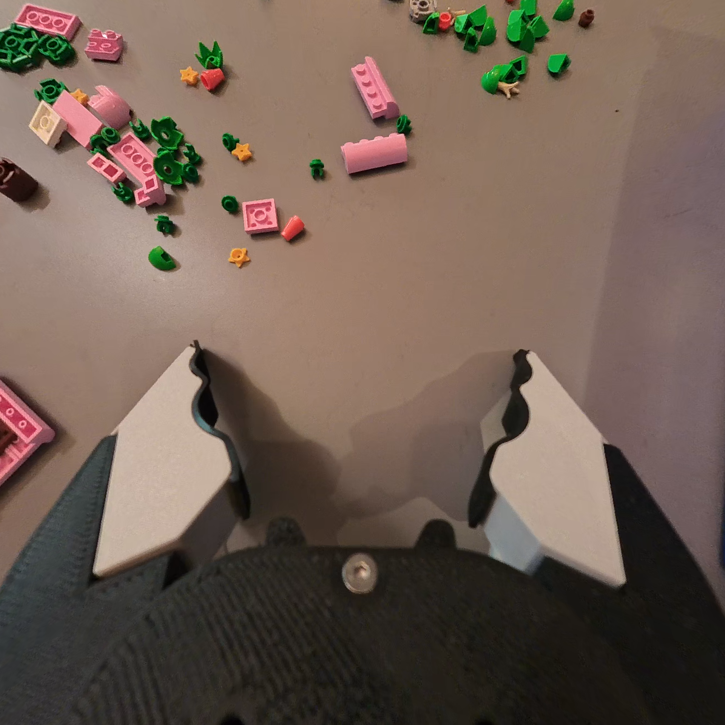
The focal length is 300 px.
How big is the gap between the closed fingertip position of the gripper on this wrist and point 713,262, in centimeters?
18.1

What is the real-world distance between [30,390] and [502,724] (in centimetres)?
19.9

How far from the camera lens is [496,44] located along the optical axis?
179 mm

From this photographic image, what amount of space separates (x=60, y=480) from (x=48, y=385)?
43 mm

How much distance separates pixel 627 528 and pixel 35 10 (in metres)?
0.361

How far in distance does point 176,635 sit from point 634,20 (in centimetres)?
34.0

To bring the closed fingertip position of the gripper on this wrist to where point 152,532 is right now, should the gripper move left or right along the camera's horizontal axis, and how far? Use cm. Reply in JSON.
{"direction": "left", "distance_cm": 4.1}

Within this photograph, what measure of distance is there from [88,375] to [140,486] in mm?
109

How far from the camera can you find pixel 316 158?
0.537ft

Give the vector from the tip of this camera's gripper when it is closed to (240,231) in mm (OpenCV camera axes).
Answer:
(-62, -53, 3)

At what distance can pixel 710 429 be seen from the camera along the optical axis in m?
0.138

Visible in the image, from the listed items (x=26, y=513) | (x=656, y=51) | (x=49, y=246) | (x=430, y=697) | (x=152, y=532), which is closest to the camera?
(x=430, y=697)

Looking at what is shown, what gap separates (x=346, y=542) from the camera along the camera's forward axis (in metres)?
0.128

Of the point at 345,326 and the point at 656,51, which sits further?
the point at 656,51

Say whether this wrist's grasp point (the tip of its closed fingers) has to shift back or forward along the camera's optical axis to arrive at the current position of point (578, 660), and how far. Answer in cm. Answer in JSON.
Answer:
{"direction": "back", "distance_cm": 11.2}

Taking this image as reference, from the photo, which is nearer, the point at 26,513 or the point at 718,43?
the point at 26,513

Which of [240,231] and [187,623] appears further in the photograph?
[240,231]

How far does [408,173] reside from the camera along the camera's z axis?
0.163 meters

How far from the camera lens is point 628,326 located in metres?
0.147

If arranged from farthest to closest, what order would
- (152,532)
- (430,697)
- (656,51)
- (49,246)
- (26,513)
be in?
(656,51), (49,246), (26,513), (152,532), (430,697)

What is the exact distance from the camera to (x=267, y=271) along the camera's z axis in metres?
0.152

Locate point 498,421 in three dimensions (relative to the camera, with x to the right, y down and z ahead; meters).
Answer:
(0.062, 0.027, 0.138)

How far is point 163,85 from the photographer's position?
0.563 ft

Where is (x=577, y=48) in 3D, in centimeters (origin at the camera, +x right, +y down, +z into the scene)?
(12.7, -18.5, 17.9)

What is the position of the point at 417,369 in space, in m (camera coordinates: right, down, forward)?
(0.026, 0.003, 0.143)

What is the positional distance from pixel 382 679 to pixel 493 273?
6.10 inches

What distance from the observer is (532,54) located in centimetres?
17.8
